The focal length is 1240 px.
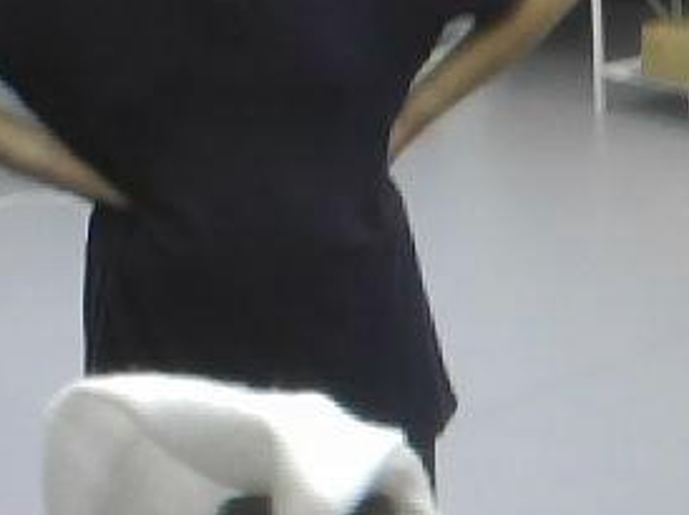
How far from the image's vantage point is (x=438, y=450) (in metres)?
2.997

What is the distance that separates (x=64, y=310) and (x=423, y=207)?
4.747 feet

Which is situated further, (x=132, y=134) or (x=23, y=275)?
(x=23, y=275)

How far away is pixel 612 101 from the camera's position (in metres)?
5.874

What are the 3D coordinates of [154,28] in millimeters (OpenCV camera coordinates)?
(-195, -236, 1273)

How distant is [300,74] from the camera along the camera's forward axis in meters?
1.297

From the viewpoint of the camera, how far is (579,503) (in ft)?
8.939

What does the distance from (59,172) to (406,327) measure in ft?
1.411

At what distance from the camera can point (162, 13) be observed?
127.0 cm

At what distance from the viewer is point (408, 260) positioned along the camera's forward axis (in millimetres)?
1440

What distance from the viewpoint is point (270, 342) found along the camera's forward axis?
1385mm

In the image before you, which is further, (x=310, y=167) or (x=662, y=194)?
(x=662, y=194)

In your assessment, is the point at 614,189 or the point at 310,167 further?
the point at 614,189

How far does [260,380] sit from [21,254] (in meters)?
3.503

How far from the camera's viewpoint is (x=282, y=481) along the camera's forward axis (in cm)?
11.0

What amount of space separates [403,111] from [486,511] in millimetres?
1541

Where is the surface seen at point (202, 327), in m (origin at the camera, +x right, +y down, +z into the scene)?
(-0.159, 0.079, 1.383)
